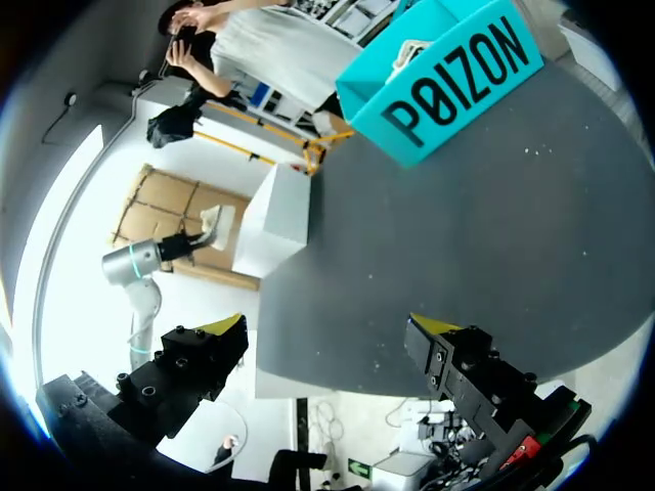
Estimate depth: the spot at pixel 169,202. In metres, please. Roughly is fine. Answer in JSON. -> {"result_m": 1.41}
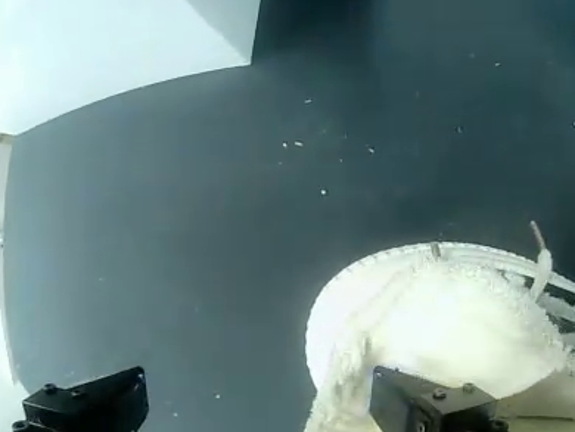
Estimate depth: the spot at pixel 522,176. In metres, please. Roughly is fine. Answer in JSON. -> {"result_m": 0.14}
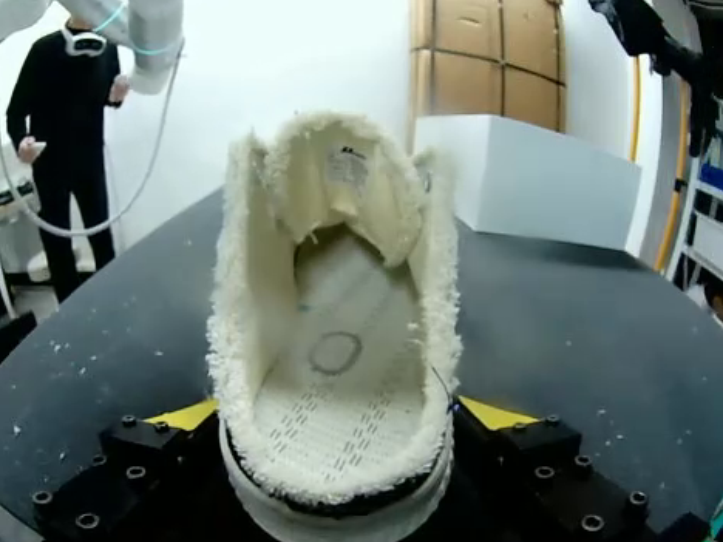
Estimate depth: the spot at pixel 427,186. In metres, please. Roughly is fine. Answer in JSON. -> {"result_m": 0.14}
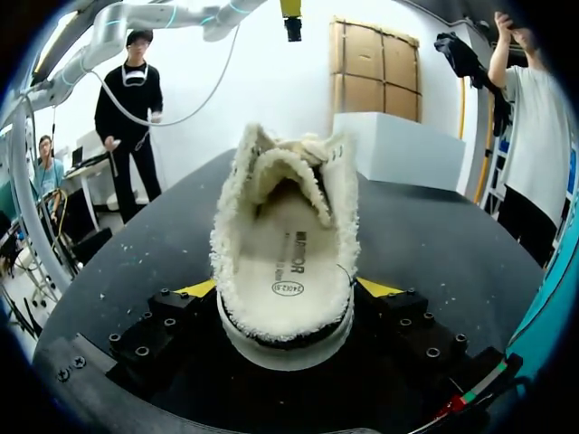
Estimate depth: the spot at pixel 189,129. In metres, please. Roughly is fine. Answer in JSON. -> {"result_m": 1.41}
